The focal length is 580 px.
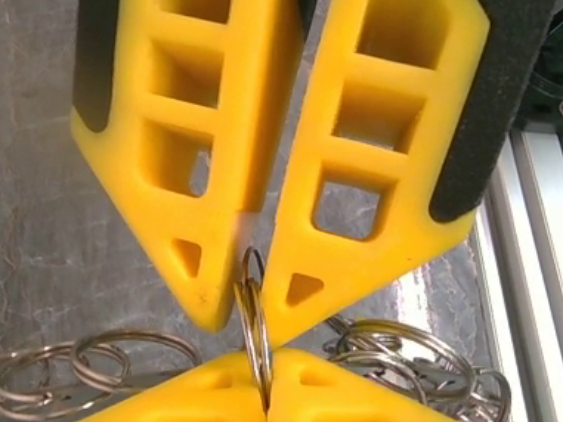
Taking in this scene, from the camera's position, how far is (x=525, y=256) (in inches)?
11.65

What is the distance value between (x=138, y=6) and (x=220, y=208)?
0.03 meters

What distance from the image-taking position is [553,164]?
0.32 meters

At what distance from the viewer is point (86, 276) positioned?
257mm

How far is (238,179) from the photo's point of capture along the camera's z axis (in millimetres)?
81

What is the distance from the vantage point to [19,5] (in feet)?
1.05

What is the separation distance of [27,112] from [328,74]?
0.26m

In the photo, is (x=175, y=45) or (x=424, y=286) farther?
(x=424, y=286)

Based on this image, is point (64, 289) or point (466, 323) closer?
point (64, 289)

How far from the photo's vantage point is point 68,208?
0.883ft

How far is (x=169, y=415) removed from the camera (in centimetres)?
7.3

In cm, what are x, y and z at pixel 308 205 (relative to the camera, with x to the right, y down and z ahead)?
(0.4, -0.1, 8.0)

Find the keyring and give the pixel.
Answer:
(256, 319)

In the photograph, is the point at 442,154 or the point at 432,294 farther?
the point at 432,294

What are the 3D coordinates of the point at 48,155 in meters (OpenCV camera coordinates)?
(-0.115, -0.027, 0.280)

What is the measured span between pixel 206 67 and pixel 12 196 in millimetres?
218

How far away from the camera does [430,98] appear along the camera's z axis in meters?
0.07
